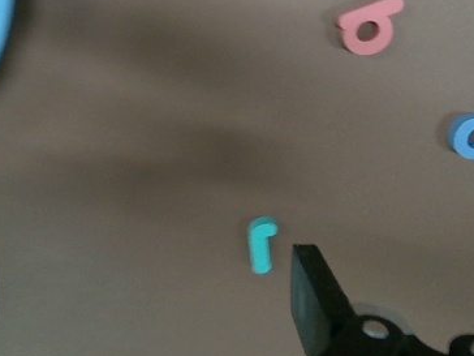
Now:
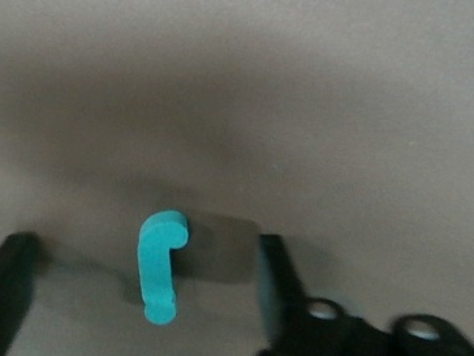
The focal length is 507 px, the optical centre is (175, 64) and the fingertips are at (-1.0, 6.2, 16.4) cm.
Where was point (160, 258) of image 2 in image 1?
[261, 241]
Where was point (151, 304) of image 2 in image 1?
[256, 264]
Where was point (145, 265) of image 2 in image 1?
[253, 244]
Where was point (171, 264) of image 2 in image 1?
[267, 243]
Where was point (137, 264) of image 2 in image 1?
[249, 243]
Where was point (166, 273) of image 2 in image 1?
[264, 248]
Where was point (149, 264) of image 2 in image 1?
[255, 244]
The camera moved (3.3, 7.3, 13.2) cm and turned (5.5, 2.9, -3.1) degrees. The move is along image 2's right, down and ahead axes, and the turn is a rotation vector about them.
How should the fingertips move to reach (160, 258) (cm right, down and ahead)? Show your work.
Same point in image 1: (261, 241)
Lens distortion: small
Corrected for the turn = (261, 241) rotated by (-5.5, -2.9, 3.1) degrees = (226, 300)
Parallax in x = 226 − 160 = 66 px
Pixels from centre = 226 − 175 = 51 px
Depth = (focal length × move right − pixels from centre × move ahead) / parallax = (507 × 3.3 − 51 × 13.2) / 66 = (1673.1 − 673.2) / 66 = 999.9 / 66 = 15.2 cm
Right of the camera = (x − centre x) × depth / focal length = (160 − 175) × 15.2 / 507 = -0.4 cm
Down from the camera = (y − centre y) × depth / focal length = (258 − 64) × 15.2 / 507 = 5.8 cm
Offset = (right, down, depth) − fingertips = (-0.4, 5.8, 15.2) − (-1.0, 6.2, 16.4) = (0.6, -0.4, -1.2) cm
Between the fingers? yes
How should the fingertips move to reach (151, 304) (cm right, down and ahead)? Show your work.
Same point in image 1: (256, 264)
Lens distortion: small
Corrected for the turn = (256, 264) rotated by (-5.5, -2.9, 3.1) degrees = (220, 325)
Parallax in x = 220 − 151 = 69 px
Pixels from centre = 220 − 175 = 45 px
Depth = (focal length × move right − pixels from centre × move ahead) / parallax = (507 × 3.3 − 45 × 13.2) / 69 = (1673.1 − 594) / 69 = 1079.1 / 69 = 15.6 cm
Right of the camera = (x − centre x) × depth / focal length = (151 − 175) × 15.6 / 507 = -0.7 cm
Down from the camera = (y − centre y) × depth / focal length = (304 − 64) × 15.6 / 507 = 7.4 cm
Offset = (right, down, depth) − fingertips = (-0.7, 7.4, 15.6) − (-1.0, 6.2, 16.4) = (0.3, 1.2, -0.8) cm
Between the fingers? maybe
